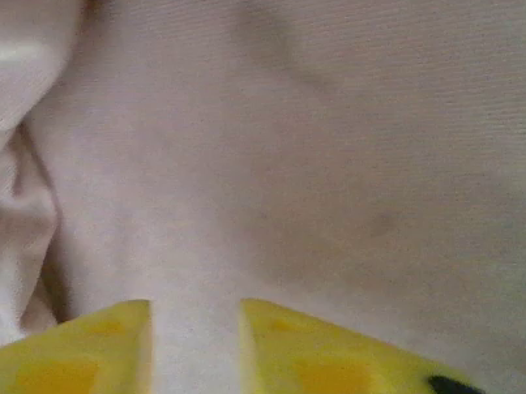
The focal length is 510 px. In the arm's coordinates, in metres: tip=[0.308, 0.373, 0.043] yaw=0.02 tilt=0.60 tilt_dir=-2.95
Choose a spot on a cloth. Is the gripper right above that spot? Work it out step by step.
Cloth: at (232, 61)
Spot straight below the gripper: (247, 257)
Error right in the image ≈ -0.005 m
Error up in the image ≈ 0.043 m
Image right, in the arm's axes = (cos(yaw), sin(yaw)) = (cos(0.02), sin(0.02)) = (1.000, 0.020)
Image up, in the arm's axes = (-sin(yaw), cos(yaw)) = (-0.020, 1.000)
Move = error right · image right + error up · image up = -0.005 · (1.000, 0.020) + 0.043 · (-0.020, 1.000) = (-0.006, 0.043) m
New position = tip + move = (0.308, 0.373) + (-0.006, 0.043) = (0.302, 0.416) m
Distance to move = √((-0.006)² + 0.043²) = 0.043 m
Lined up (within 0.02 m)? 0.043 ≥ 0.02, so no
